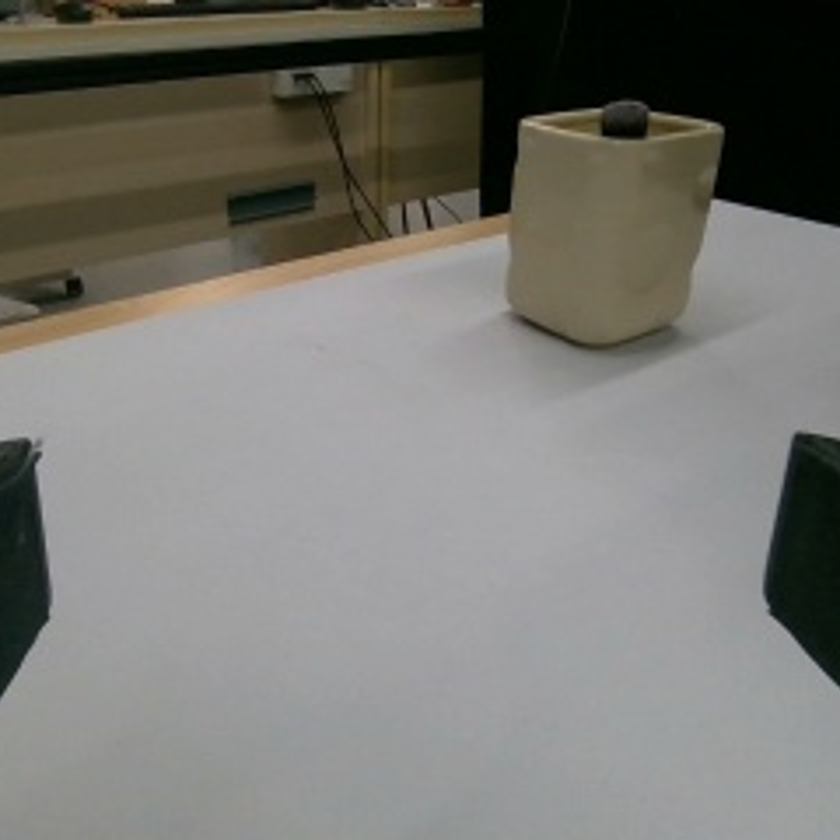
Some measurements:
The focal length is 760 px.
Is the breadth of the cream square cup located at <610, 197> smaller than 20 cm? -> yes
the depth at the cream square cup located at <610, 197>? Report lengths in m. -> 0.364
